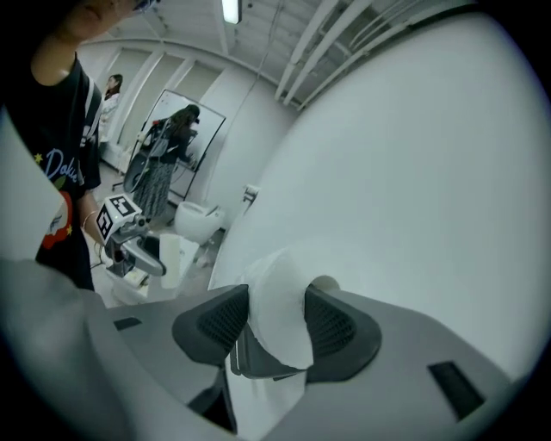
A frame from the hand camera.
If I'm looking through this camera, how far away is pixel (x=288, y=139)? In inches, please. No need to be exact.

Roughly 51 in

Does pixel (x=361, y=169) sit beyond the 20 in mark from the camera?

No

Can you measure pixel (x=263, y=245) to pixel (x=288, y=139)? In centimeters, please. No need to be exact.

Roughly 128 cm

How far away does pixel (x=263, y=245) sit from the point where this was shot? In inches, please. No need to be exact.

Roughly 19 in

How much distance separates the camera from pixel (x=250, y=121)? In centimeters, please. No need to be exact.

Roughly 180 cm

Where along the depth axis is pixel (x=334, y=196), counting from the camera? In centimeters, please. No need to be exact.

Roughly 26 cm

